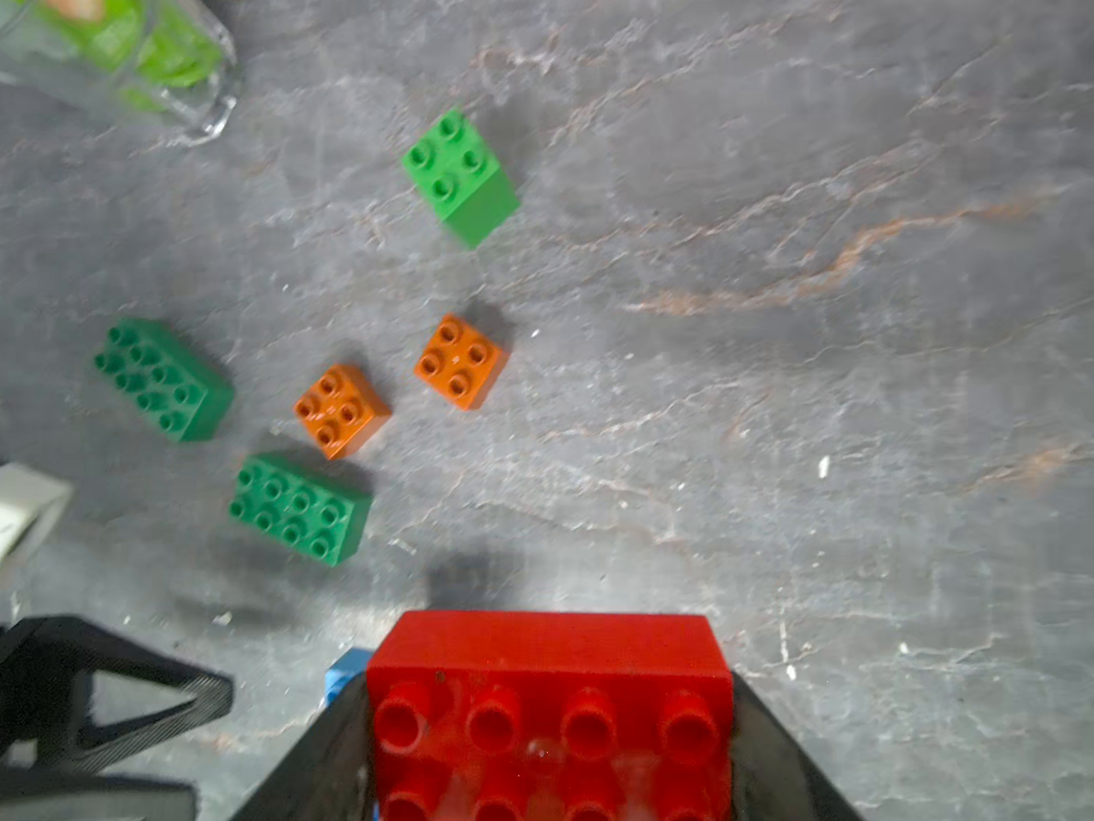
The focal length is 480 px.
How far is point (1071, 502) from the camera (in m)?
0.199
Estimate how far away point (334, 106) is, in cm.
24.4
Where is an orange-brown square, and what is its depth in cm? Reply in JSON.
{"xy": [340, 409], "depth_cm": 22.6}
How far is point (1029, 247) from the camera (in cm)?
19.8
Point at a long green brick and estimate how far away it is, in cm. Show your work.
Position in the image: (297, 506)
Opposite edges: (236, 481), (361, 535)
Size in the image = √((361 - 236)² + (535 - 481)²) = 136 px
True size ≈ 6.5 cm
Depth = focal length · true size / size in the image = 480 · 6.5 / 136 = 22.9 cm
